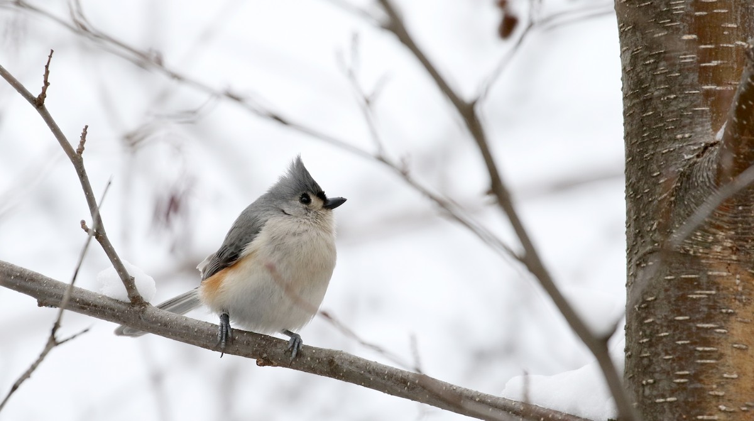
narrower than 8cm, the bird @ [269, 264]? yes
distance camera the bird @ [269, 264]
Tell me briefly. The bird @ [269, 264] appears at a camera distance of 51.1cm.
